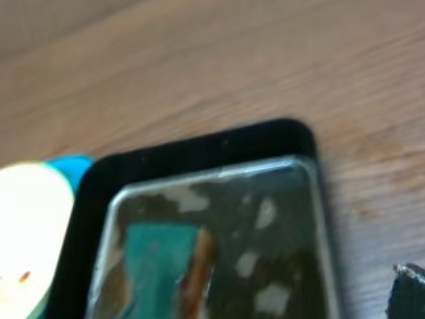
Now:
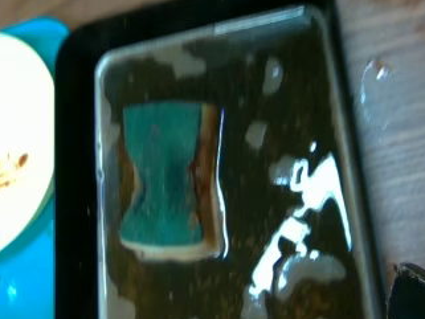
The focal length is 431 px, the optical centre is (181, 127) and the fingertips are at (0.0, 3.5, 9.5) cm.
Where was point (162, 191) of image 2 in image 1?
[150, 304]
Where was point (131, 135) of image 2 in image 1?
[131, 249]
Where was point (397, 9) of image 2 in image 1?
[374, 166]
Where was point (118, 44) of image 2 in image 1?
[135, 179]
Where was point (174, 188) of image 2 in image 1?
[161, 302]
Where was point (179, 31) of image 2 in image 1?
[189, 171]
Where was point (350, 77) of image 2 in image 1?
[334, 218]
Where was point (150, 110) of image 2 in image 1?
[152, 228]
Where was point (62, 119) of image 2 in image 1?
[72, 232]
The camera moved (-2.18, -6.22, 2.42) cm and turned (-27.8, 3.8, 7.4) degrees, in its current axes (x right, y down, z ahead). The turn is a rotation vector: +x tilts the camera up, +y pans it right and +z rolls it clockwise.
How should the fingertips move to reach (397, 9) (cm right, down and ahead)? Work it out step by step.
Match in image 1: (374, 166)
Lens distortion: small
Without the rotation = (374, 166) rotated by (27.8, -3.8, -7.4) degrees = (346, -76)
Disparity in y = -76 − 9 = -85 px
Pixels from centre = -76 − 127 = -203 px
Depth = (focal length × move down − pixels from centre × move ahead) ÷ disparity = (431 × (-6.22) − (-203) × 2.42) ÷ (-85) = (-2680.82 − (-491.26)) ÷ (-85) = -2189.56 ÷ (-85) = 25.8 cm
Right of the camera ≈ 13.1 cm
Down from the camera ≈ -7.1 cm
Offset = (right, down, depth) − fingertips = (13.1, -7.1, 25.8) − (0.0, 3.5, 9.5) = (13.1, -10.6, 16.3) cm
Would closing now pinch that exact spot? no
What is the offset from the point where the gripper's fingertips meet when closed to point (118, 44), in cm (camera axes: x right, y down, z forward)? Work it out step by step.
Match in image 1: (135, 179)
Lens distortion: small
Without the rotation = (135, 179) rotated by (27.8, -3.8, -7.4) degrees = (95, -30)
Disparity in y = -30 − 44 = -74 px
Pixels from centre = -30 − 127 = -157 px
Depth = (focal length × move down − pixels from centre × move ahead) ÷ disparity = (431 × (-6.22) − (-157) × 2.42) ÷ (-74) = (-2680.82 − (-379.94)) ÷ (-74) = -2300.88 ÷ (-74) = 31.1 cm
Right of the camera = (x − centre x) × depth ÷ focal length = (118 − 181) × 31.1 ÷ 431 = -4.5 cm
Down from the camera = (y − centre y) × depth ÷ focal length = (44 − 127) × 31.1 ÷ 431 = -6.0 cm
Offset = (right, down, depth) − fingertips = (-4.5, -6.0, 31.1) − (0.0, 3.5, 9.5) = (-4.5, -9.5, 21.6) cm
Would closing now pinch that exact spot? no
